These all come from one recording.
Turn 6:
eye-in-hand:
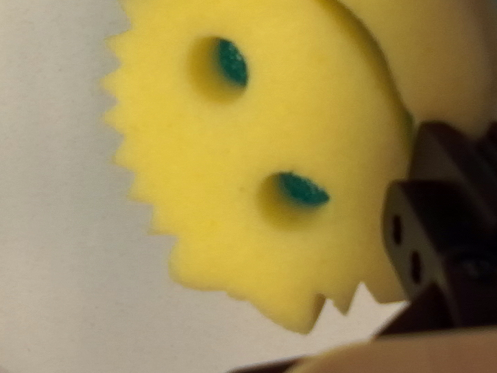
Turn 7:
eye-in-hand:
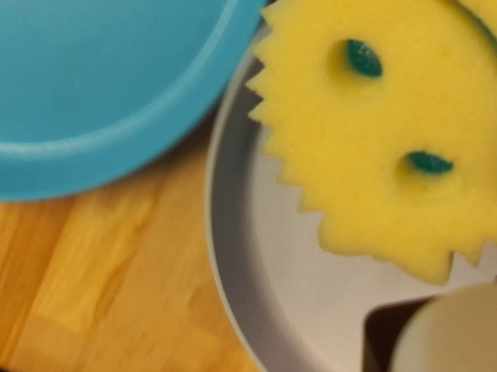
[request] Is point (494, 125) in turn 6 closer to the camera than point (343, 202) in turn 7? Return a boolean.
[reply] True
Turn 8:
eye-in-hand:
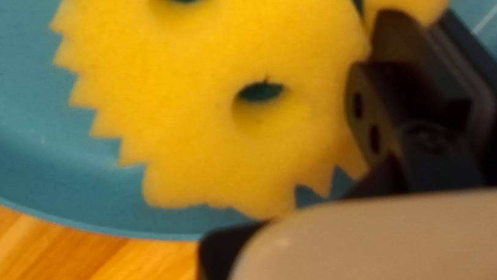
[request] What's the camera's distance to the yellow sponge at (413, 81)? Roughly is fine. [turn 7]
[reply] About 153 millimeters
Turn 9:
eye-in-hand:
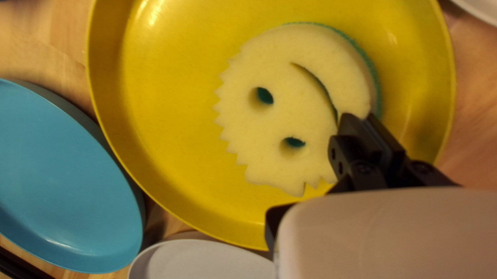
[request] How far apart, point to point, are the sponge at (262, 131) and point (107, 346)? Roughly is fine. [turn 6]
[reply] About 178 millimeters
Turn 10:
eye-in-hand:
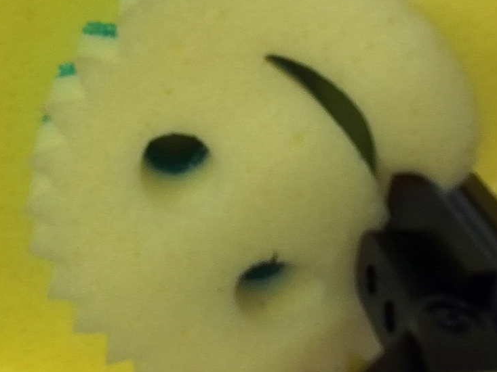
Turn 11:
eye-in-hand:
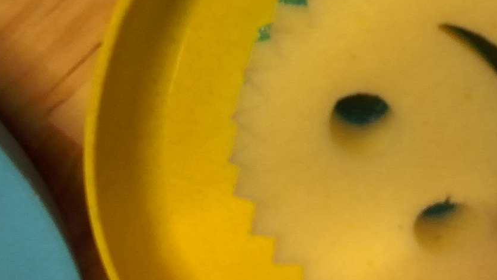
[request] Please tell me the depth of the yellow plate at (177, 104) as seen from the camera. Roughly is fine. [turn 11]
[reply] About 188 millimeters
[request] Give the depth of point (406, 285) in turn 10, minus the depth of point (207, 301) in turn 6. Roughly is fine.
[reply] -167 millimeters
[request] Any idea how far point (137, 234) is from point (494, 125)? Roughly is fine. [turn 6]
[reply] About 165 millimeters
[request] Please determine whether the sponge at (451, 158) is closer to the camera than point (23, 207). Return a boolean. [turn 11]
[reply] True
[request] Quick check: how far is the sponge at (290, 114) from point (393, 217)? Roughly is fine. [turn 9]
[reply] About 98 millimeters
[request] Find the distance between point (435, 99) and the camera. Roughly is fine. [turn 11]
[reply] About 140 millimeters
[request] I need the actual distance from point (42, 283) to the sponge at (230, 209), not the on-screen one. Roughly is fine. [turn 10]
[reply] About 70 millimeters
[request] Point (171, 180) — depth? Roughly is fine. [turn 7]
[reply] About 280 millimeters
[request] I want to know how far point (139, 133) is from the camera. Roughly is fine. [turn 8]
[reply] About 166 millimeters
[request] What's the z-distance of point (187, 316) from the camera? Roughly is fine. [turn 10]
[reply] About 160 millimeters
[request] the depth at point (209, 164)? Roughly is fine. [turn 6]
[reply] About 172 millimeters
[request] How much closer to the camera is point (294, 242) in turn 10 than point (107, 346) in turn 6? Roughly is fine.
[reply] 152 millimeters
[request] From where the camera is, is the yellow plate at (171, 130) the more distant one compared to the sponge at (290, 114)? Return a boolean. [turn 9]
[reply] True
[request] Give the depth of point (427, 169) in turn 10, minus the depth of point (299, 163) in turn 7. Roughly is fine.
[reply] -26 millimeters
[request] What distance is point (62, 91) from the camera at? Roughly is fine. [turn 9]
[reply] About 253 millimeters
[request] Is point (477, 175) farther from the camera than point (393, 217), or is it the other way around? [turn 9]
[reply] Point (477, 175)
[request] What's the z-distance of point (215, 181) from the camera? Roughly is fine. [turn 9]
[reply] About 254 millimeters
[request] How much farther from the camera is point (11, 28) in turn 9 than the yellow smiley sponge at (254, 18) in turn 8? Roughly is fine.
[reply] 83 millimeters
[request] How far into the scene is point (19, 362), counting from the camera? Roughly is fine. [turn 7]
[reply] About 333 millimeters
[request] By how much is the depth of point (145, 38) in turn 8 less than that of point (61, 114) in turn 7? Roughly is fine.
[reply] 120 millimeters
